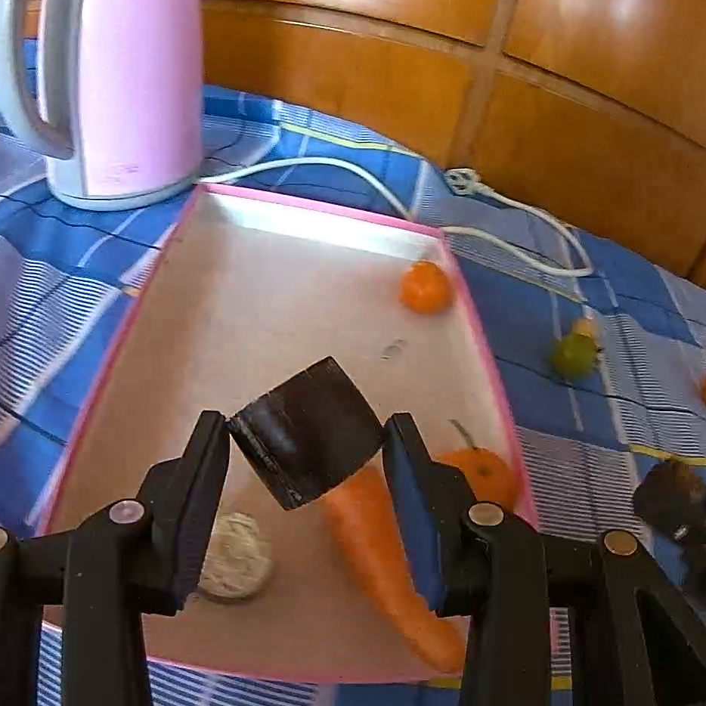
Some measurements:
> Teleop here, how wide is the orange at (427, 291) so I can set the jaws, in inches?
around 1.3in
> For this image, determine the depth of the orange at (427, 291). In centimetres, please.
around 29.0cm
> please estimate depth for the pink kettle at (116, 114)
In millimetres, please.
around 300mm
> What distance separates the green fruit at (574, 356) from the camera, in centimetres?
around 27.5cm
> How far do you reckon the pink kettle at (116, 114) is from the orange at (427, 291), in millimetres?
around 251mm
